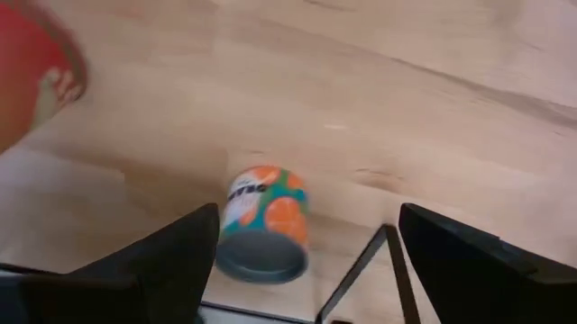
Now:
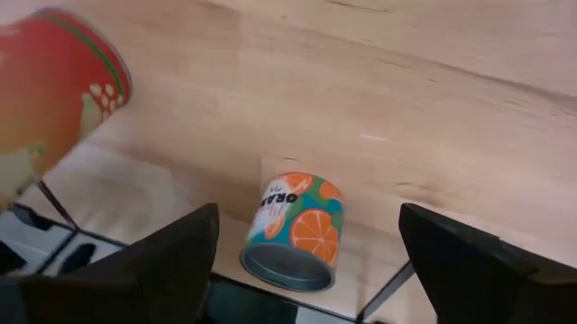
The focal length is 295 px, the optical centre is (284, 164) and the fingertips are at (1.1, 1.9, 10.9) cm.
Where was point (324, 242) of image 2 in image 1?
[295, 226]
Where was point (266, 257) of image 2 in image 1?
[239, 249]
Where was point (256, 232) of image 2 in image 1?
[230, 222]
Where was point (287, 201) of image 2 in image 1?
[257, 191]
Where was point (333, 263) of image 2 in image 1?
[305, 246]
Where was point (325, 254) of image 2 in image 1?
[299, 236]
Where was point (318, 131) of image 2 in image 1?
[285, 122]
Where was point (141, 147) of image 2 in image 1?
[94, 148]
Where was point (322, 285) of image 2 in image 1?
[292, 274]
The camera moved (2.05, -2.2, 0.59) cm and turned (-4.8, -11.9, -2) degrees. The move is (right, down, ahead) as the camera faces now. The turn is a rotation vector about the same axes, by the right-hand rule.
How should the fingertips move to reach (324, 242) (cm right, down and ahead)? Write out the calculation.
Same point in image 1: (295, 226)
Lens distortion: small
Without the rotation = (295, 226) rotated by (4.8, 11.9, 2) degrees = (355, 203)
Disparity in y = 203 - 242 = -39 px
Pixels from centre = 203 - 164 = 39 px
Depth = (focal length × move down - pixels from centre × move ahead) / disparity = (295 × (-2.2) - 39 × 0.59) / (-39) = (-649 - 23.01) / (-39) = -672.01 / (-39) = 17.2 cm
Right of the camera = (x - centre x) × depth / focal length = (324 - 284) × 17.2 / 295 = 2.3 cm
Down from the camera = (y - centre y) × depth / focal length = (242 - 164) × 17.2 / 295 = 4.5 cm
From the fingertips = (right, down, depth) - fingertips = (2.3, 4.5, 17.2) - (1.1, 1.9, 10.9) = (1.2, 2.6, 6.3) cm
If I closed now, would that point be between the fingertips? no
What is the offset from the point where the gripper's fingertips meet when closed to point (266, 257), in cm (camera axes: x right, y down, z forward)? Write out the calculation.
Same point in image 1: (239, 249)
Lens distortion: small
Without the rotation = (239, 249) rotated by (4.8, 11.9, 2) degrees = (299, 221)
Disparity in y = 221 - 257 = -36 px
Pixels from centre = 221 - 164 = 57 px
Depth = (focal length × move down - pixels from centre × move ahead) / disparity = (295 × (-2.2) - 57 × 0.59) / (-36) = (-649 - 33.63) / (-36) = -682.63 / (-36) = 19.0 cm
Right of the camera = (x - centre x) × depth / focal length = (266 - 284) × 19.0 / 295 = -1.2 cm
Down from the camera = (y - centre y) × depth / focal length = (257 - 164) × 19.0 / 295 = 6.0 cm
From the fingertips = (right, down, depth) - fingertips = (-1.2, 6.0, 19.0) - (1.1, 1.9, 10.9) = (-2.3, 4.1, 8.1) cm
If I closed now, would that point be between the fingertips? no
